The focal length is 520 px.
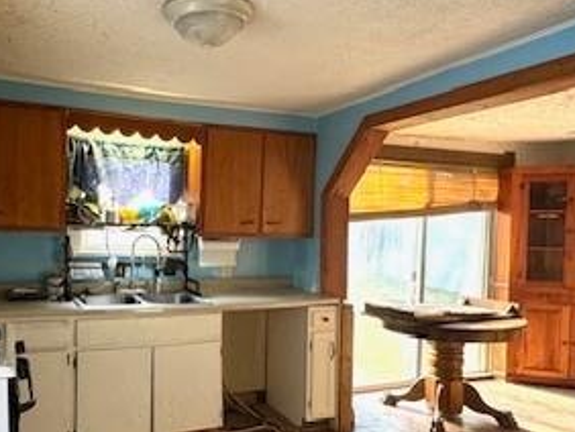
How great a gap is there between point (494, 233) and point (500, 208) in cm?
25

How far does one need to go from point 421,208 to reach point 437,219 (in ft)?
1.27

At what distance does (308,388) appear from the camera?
11.5 feet

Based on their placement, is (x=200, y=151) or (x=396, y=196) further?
(x=396, y=196)

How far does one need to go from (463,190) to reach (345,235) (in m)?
1.70

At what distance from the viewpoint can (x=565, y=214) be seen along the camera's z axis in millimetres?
5105

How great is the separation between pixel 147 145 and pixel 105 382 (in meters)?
1.65

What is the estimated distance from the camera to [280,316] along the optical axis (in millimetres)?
3829

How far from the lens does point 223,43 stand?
2.34 m

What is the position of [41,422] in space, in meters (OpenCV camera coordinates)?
(-1.38, 1.16, 2.66)

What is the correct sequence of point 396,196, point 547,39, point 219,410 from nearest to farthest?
point 547,39 < point 219,410 < point 396,196

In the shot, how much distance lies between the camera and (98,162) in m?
3.42

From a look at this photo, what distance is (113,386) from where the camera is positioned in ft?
9.41

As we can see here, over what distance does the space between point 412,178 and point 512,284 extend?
1455mm

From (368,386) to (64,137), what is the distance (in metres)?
3.27

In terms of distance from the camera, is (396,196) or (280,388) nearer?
(280,388)

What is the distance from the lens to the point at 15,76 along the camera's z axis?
2.95 meters

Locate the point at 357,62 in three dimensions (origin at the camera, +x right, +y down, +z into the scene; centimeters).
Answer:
(33, -78, 286)

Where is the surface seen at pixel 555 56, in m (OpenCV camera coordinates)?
(1.08, -0.65, 2.45)

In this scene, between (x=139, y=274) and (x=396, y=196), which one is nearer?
(x=139, y=274)

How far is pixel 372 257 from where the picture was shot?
4809 mm

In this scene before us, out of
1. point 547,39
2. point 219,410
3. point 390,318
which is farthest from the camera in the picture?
point 390,318

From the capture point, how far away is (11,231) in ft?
9.88
